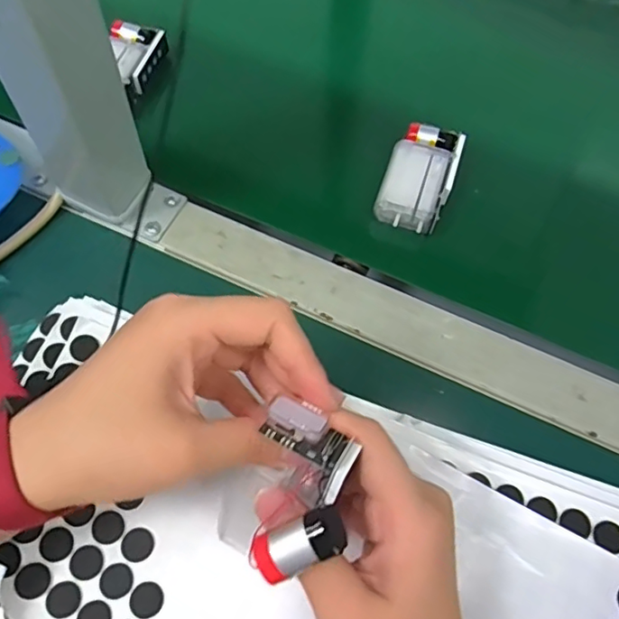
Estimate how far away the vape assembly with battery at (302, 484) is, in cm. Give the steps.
Edge pixels: (343, 433), (266, 582)
True span ~ 5.9 cm
Apparent span = sqrt((343 - 266)**2 + (582 - 433)**2) = 168 px
Focal length ~ 560 px
Distance from the camera = focal length * true span / apparent span = 560 * 5.9 / 168 = 19.7 cm
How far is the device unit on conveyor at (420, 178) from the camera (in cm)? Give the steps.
Edge pixels: (437, 127), (401, 228)
True span ~ 7.2 cm
Apparent span = sqrt((437 - 401)**2 + (228 - 127)**2) = 107 px
Distance from the camera = focal length * true span / apparent span = 560 * 7.2 / 107 = 37.7 cm
